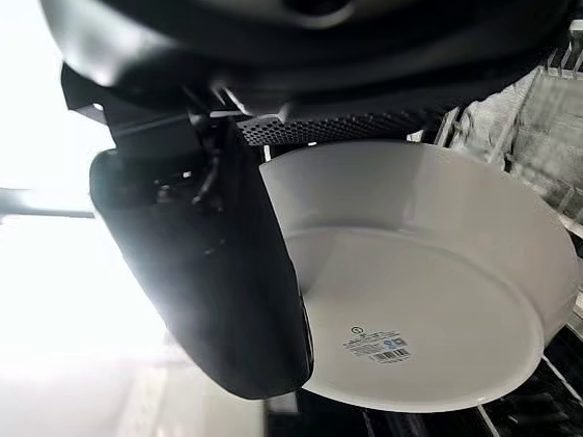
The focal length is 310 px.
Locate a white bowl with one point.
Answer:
[437, 293]

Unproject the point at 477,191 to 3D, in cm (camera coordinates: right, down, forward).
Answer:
(5.5, -0.8, 9.2)

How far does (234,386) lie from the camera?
0.080 m

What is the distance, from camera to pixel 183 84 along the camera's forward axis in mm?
49

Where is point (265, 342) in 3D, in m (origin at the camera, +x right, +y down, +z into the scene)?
(-0.006, 0.029, 0.072)

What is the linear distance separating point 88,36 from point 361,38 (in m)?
0.037

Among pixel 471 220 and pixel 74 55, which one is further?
pixel 471 220

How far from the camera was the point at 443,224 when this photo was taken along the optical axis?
0.289 ft

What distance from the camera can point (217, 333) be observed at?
6.9cm

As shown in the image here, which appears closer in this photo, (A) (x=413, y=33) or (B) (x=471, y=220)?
(A) (x=413, y=33)

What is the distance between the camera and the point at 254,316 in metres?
0.067

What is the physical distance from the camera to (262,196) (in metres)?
0.063

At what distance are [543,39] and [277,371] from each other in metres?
0.083

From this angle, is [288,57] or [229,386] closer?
[288,57]

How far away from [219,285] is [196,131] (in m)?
0.029

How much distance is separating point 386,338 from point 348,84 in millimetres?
117

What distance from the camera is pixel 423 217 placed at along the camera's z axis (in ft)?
0.290

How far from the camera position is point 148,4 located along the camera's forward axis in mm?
40
